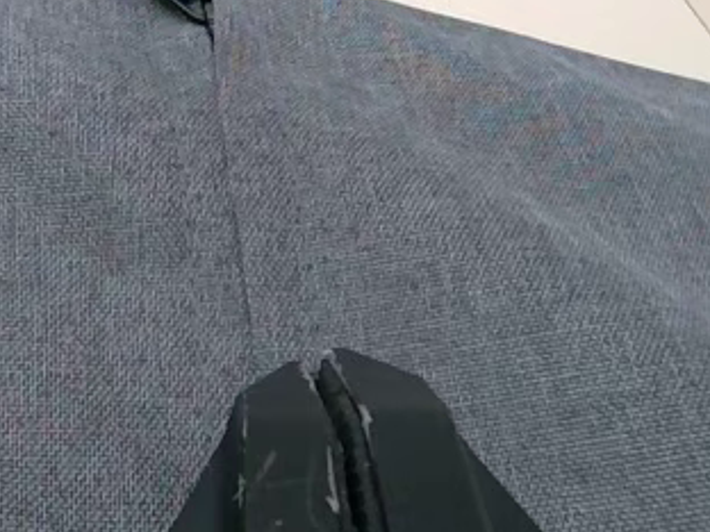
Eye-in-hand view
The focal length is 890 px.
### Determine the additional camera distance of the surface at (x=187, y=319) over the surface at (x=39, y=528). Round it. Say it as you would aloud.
one inch

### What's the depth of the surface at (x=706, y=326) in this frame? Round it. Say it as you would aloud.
five inches

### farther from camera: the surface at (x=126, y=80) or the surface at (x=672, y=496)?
the surface at (x=126, y=80)

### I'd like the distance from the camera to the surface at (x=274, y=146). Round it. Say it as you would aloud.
five inches

